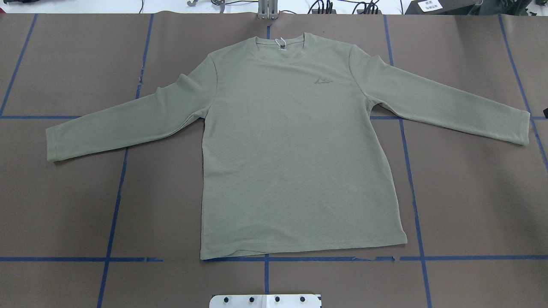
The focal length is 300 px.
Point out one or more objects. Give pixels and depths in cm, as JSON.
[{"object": "aluminium frame post", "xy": [267, 9], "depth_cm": 99.2}]
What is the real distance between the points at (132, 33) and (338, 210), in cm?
87.4
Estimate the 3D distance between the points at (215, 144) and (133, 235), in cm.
32.0
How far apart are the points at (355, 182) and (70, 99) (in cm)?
88.1
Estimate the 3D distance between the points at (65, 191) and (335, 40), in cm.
92.0
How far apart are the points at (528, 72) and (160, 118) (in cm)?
117.6
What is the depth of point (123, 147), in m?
0.856
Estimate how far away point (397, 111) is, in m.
0.902
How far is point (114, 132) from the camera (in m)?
0.873
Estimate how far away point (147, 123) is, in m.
0.885
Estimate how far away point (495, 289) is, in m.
0.738
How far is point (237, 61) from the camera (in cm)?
96.8
